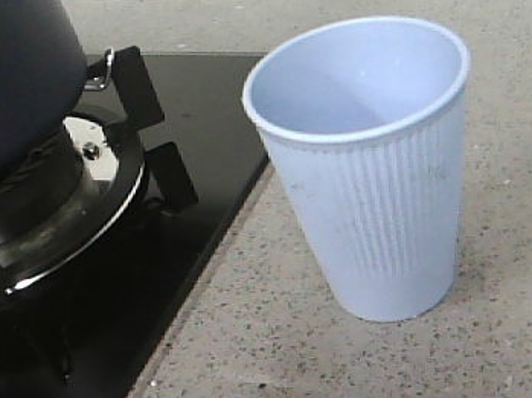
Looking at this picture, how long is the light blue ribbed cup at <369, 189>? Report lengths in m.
0.12
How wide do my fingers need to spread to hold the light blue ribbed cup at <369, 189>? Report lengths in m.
0.07
